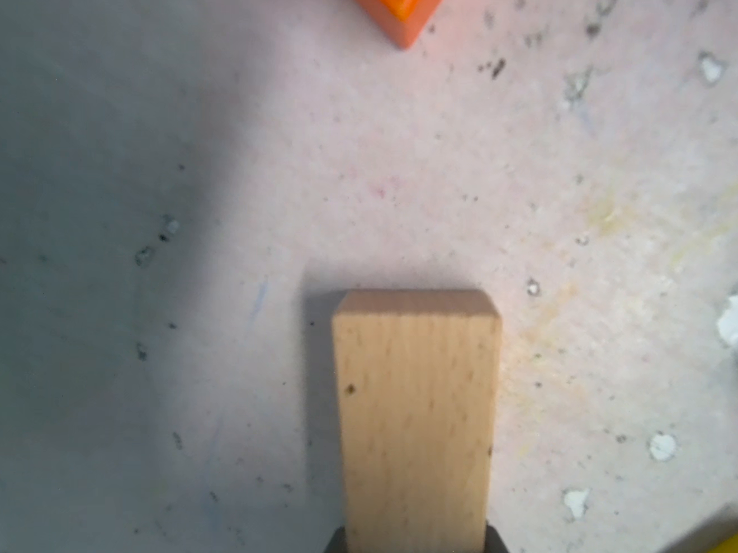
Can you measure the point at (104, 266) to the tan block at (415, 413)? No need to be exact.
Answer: 3 inches
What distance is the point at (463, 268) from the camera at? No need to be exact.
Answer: 3 inches
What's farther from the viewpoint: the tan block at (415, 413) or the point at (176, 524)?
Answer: the point at (176, 524)
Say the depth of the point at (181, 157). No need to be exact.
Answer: 3 inches
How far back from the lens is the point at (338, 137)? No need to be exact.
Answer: 3 inches
